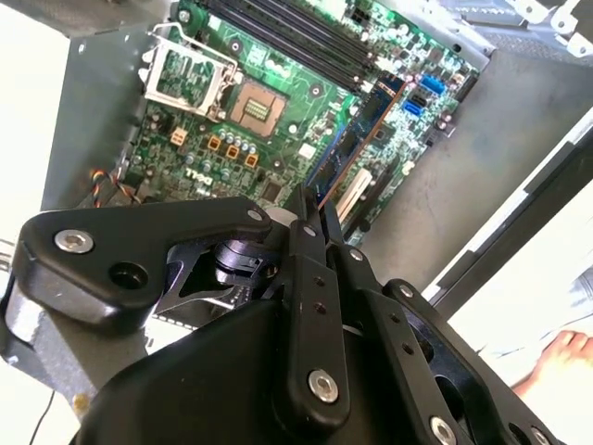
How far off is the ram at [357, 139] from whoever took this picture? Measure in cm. 14.7 cm
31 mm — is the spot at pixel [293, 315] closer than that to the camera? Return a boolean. False
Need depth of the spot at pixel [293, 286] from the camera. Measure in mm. 87 mm
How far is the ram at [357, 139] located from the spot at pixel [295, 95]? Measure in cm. 18.8 cm
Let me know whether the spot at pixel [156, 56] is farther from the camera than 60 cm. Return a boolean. False
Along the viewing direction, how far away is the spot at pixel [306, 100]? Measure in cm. 32.0 cm
